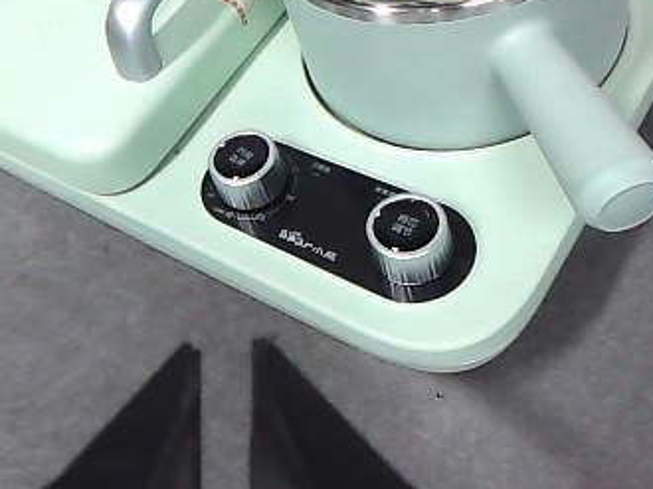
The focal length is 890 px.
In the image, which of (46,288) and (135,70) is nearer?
(135,70)

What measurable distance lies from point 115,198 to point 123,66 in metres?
0.065

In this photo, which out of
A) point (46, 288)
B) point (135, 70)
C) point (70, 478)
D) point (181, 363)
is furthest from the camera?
point (46, 288)

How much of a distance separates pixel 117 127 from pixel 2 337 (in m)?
0.139

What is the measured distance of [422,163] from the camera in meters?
0.405

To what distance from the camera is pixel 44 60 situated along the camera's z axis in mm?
444

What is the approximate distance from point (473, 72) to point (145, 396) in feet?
0.927

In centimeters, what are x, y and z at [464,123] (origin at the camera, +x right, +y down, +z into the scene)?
(5.9, -5.2, 38.9)

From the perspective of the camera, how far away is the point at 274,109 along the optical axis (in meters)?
0.440

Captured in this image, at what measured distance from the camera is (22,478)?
422 mm

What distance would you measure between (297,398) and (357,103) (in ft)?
1.012

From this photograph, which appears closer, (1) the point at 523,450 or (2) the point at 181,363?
(2) the point at 181,363

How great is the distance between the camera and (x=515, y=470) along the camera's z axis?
0.383 metres

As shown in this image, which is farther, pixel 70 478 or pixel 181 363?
pixel 181 363

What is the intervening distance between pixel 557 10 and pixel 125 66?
19.6 centimetres

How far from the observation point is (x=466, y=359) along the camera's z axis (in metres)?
0.362

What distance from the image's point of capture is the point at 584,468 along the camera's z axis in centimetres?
37.8

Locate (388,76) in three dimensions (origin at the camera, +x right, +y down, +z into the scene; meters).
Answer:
(0.026, -0.070, 0.372)

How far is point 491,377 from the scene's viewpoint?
40.5cm

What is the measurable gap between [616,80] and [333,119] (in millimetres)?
126

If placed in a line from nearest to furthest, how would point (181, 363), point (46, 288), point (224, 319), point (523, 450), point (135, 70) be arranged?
1. point (181, 363)
2. point (523, 450)
3. point (135, 70)
4. point (224, 319)
5. point (46, 288)

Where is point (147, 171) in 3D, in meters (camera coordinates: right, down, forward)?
(-0.087, -0.035, 0.428)

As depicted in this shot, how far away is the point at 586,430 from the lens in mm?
387
